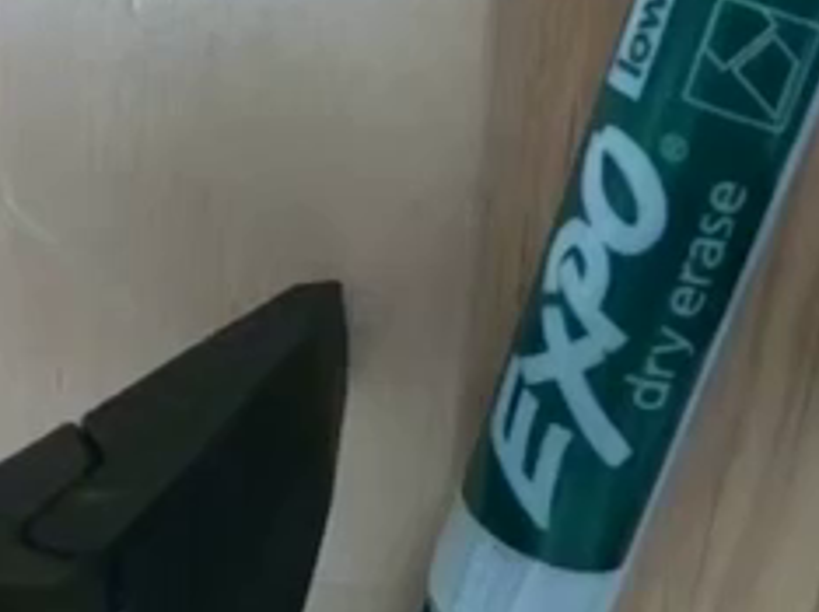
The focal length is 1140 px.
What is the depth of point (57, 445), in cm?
7.1
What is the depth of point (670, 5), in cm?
8.4
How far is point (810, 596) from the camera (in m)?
0.115
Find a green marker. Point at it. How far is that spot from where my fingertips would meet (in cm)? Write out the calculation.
Where the fingertips would meet: at (634, 338), depth ~ 11.0 cm
Green marker: at (698, 131), depth ~ 8.4 cm
Ahead = object depth - fingertip depth = 8.4 - 11.0 = -2.6 cm
Right of the fingertips ~ 0.2 cm
Down from the fingertips ~ -2.0 cm
Total distance = sqrt(ahead**2 + right**2 + down**2) = sqrt((-2.6)**2 + 0.2**2 + (-2.0)**2) = 3.3 cm
